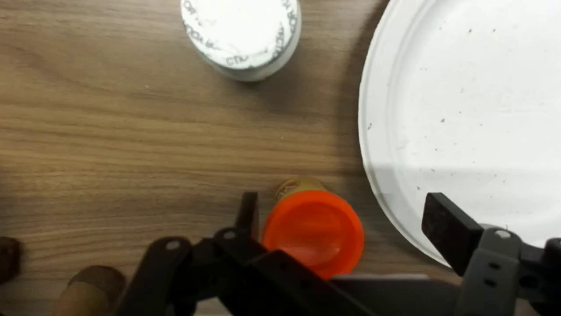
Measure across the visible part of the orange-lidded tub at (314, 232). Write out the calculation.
Actual span ≈ 4.9 cm
Edges: (275, 205), (362, 251)
Span in pixels = √((362 - 275)² + (251 - 205)²) = 98 px
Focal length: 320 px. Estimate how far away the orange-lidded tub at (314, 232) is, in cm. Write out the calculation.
Distance = focal length · actual span / span in pixels = 320 · 4.9 / 98 = 16.0 cm
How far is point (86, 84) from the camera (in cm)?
19.0
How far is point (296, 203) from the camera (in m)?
0.151
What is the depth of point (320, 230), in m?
0.158
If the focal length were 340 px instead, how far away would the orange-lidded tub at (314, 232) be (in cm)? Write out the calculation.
Distance = focal length · actual span / span in pixels = 340 · 4.9 / 98 = 17.0 cm
